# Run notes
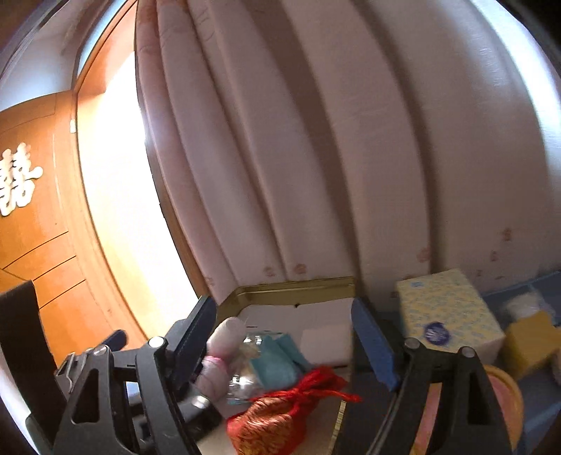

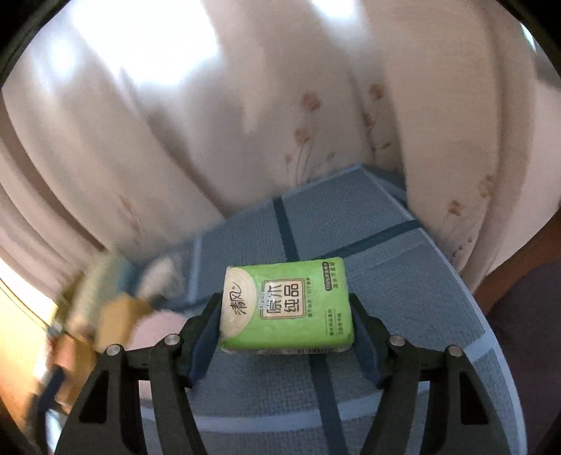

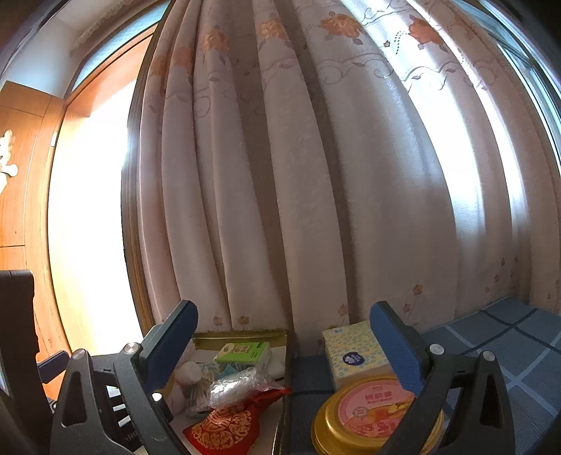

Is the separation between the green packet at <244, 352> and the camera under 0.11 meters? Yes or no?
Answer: No
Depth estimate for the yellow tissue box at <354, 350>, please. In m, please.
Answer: Looks like 0.231 meters.
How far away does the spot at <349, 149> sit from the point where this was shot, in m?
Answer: Its depth is about 0.304 meters.
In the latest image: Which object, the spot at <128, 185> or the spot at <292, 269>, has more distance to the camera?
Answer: It's the spot at <128, 185>.
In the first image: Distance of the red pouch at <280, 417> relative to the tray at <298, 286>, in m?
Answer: roughly 0.205 meters
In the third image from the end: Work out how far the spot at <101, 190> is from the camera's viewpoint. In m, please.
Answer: It's about 0.809 meters away.
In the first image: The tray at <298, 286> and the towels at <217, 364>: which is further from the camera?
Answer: Probably the tray.
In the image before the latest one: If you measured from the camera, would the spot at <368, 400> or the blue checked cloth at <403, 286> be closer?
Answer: I'd say the spot at <368, 400>.
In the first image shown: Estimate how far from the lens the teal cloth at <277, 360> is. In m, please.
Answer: Looks like 0.176 meters.
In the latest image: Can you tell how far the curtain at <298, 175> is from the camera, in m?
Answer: About 0.300 meters from the camera.
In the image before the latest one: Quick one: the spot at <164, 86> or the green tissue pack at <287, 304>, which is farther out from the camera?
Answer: The spot at <164, 86>, it's more distant.
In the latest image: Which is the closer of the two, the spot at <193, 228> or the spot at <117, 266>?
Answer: The spot at <193, 228>, by the look of it.
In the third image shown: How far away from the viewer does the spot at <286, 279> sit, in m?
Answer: Maybe 0.331 meters.
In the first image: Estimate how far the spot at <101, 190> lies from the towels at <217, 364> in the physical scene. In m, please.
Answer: Around 1.140 meters, point to point.
